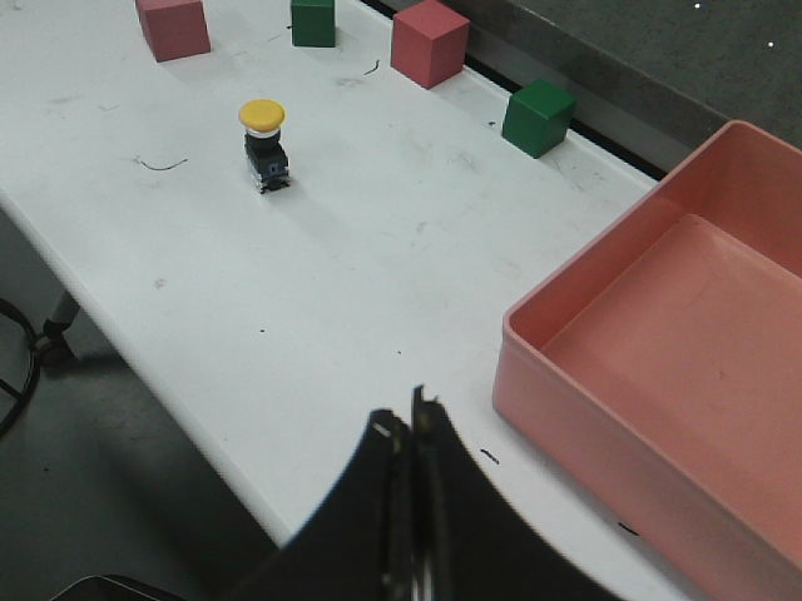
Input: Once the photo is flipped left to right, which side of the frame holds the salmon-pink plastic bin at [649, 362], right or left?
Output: left
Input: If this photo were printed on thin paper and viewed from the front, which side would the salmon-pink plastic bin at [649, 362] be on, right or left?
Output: right
